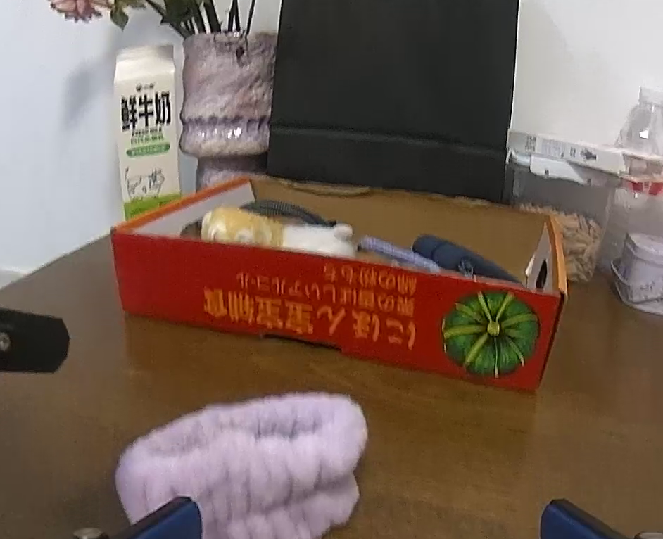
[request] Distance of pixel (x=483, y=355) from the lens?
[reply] 307 mm
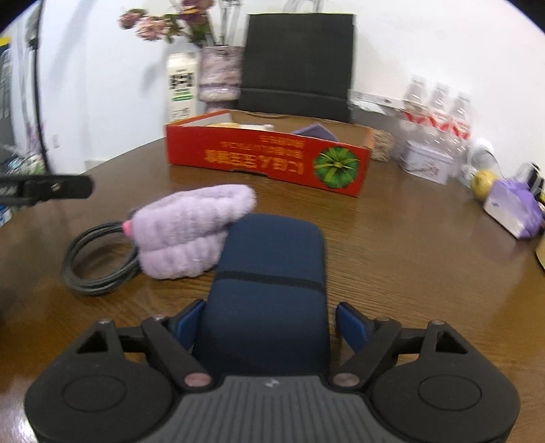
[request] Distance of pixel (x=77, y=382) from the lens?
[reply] 43 mm
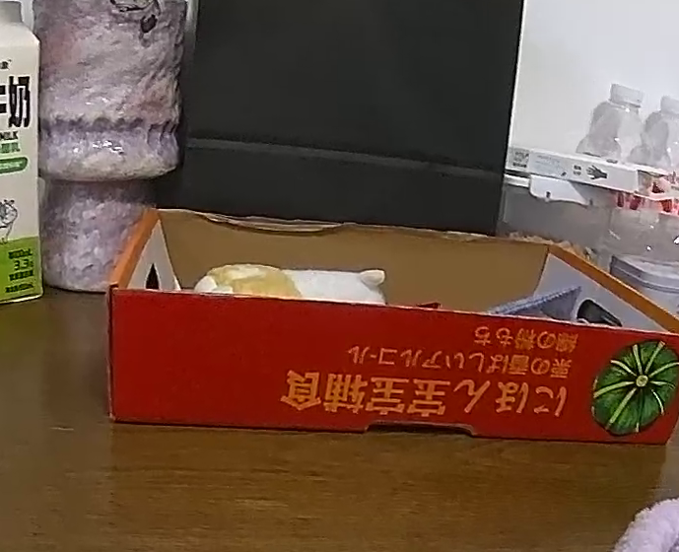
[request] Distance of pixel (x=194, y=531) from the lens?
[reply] 273 mm
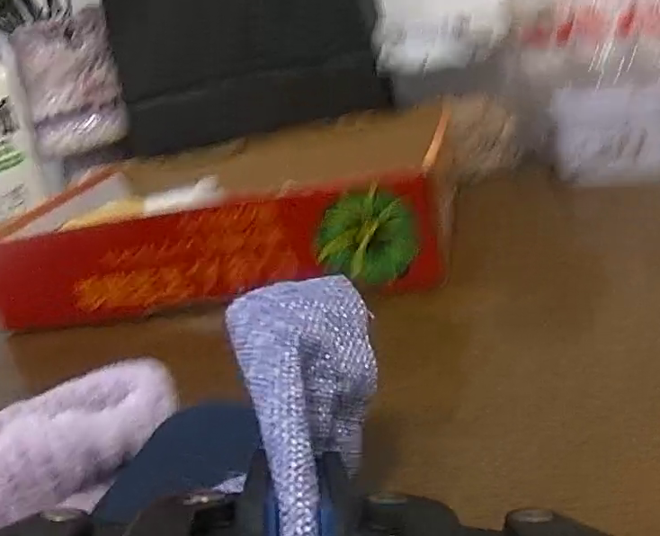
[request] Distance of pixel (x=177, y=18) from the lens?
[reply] 577 mm
